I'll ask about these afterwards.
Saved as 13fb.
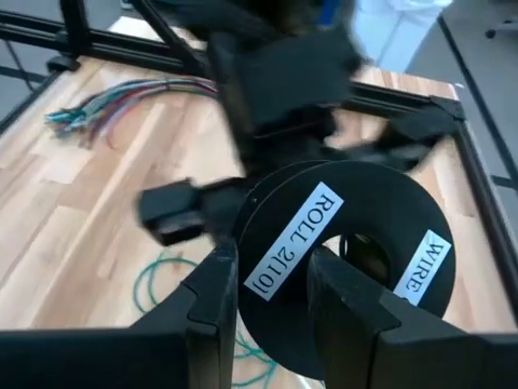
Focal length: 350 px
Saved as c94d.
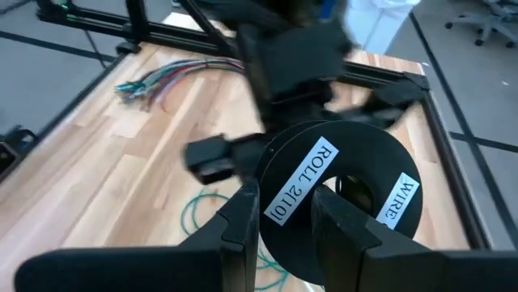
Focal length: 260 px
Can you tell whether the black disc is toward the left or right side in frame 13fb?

Right.

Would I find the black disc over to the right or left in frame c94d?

Right.

